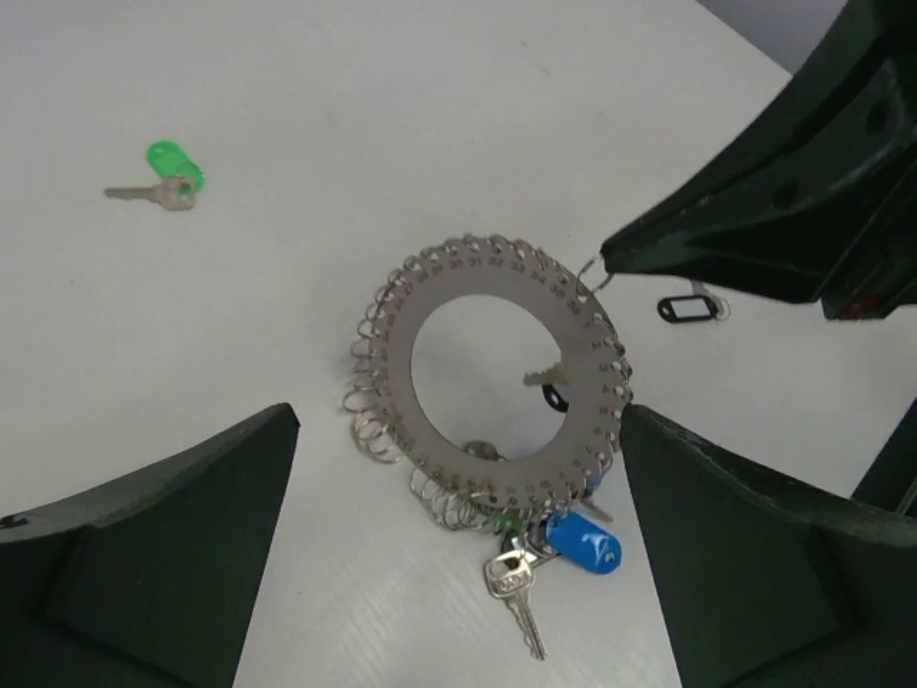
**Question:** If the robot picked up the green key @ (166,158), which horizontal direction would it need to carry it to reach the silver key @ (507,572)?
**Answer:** right

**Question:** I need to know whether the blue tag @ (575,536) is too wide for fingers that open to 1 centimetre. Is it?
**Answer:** yes

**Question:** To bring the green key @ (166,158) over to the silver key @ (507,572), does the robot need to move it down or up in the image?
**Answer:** down

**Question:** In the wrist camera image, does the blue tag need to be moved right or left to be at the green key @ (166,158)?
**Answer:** left

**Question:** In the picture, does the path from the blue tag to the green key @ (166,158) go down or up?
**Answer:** up

